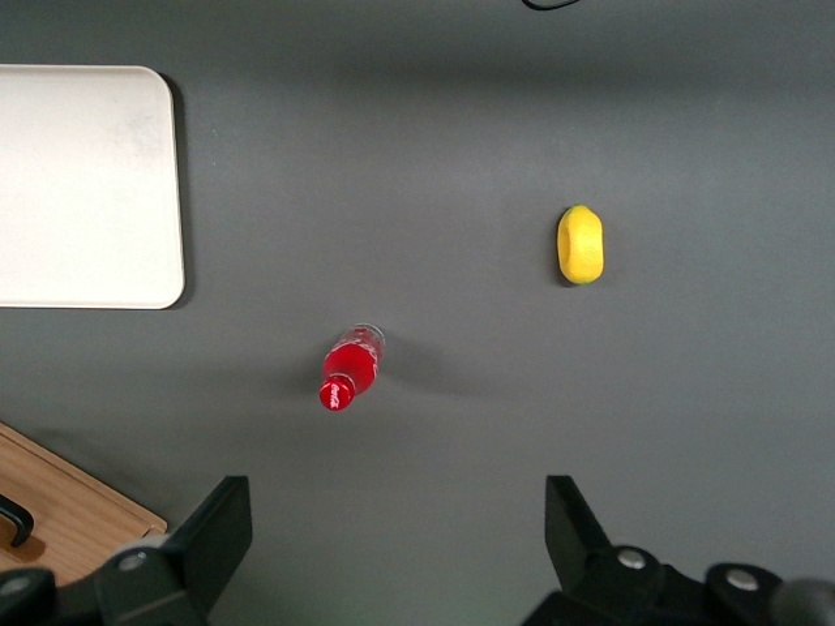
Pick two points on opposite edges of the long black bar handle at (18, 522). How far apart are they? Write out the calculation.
Actual span ~ 4.4 cm
Edges: (11, 499), (25, 540)
Apparent span = sqrt((25 - 11)**2 + (540 - 499)**2) = 43 px
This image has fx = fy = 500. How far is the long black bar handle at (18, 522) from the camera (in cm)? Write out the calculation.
Depth = focal length * actual span / apparent span = 500 * 4.4 / 43 = 51.2 cm
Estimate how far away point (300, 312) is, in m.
0.600
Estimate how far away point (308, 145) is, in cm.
56.8
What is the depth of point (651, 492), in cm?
63.5
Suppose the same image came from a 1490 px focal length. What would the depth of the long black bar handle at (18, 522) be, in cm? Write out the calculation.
Depth = focal length * actual span / apparent span = 1490 * 4.4 / 43 = 152.5 cm
